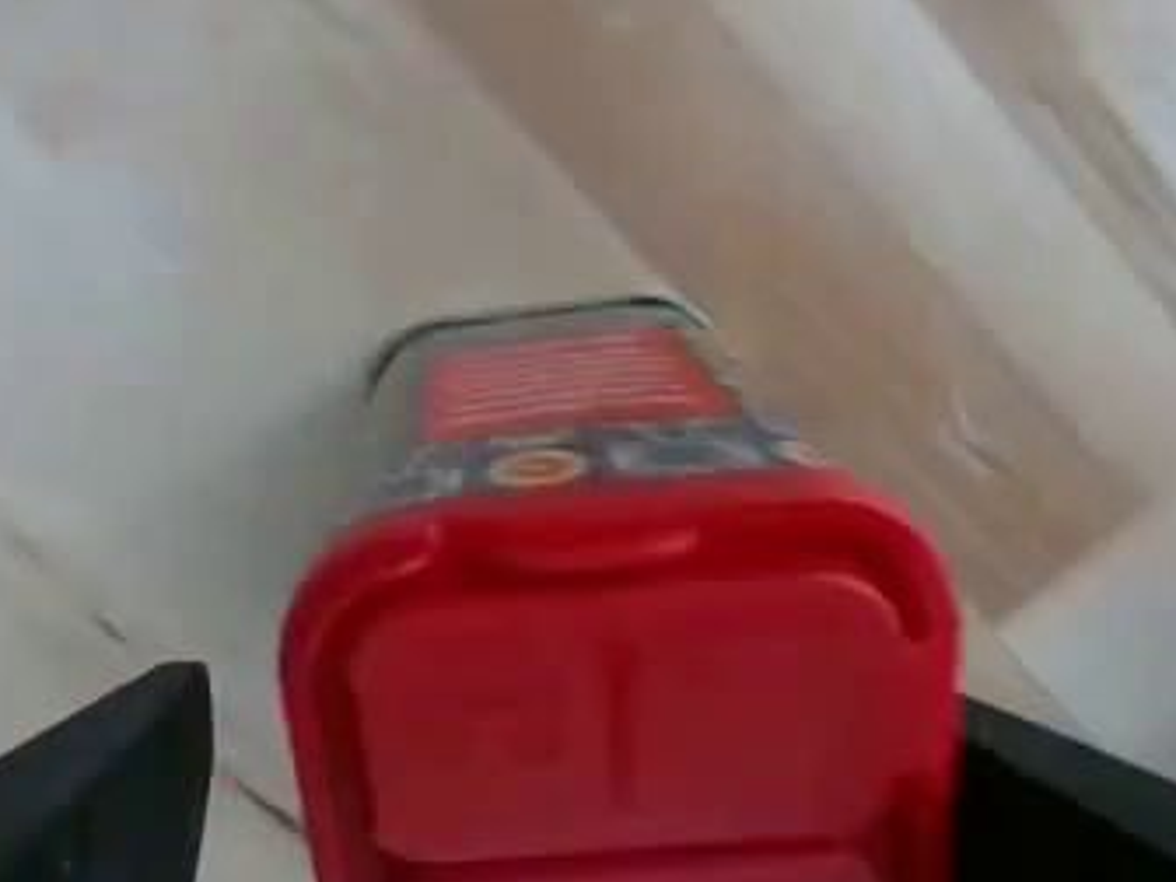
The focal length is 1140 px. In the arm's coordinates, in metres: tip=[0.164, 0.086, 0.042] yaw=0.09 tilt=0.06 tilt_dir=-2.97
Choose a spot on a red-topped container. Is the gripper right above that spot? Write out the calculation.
Red-topped container: at (621, 638)
Spot straight below the gripper: (539, 708)
Gap right in the image ≈ 0.004 m
Gap up in the image ≈ 0.023 m
Image right, in the arm's axes = (cos(yaw), sin(yaw)) = (cos(0.09), sin(0.09)) = (0.996, 0.090)
Image up, in the arm's axes = (-sin(yaw), cos(yaw)) = (-0.090, 0.996)
Move = gap right · image right + gap up · image up = 0.004 · (0.996, 0.090) + 0.023 · (-0.090, 0.996) = (0.002, 0.023) m
New position = tip + move = (0.164, 0.086) + (0.002, 0.023) = (0.166, 0.109) m
Length of the move = √(0.002² + 0.023²) = 0.023 m
Lined up (within 0.02 m)? 0.023 ≥ 0.02, so no
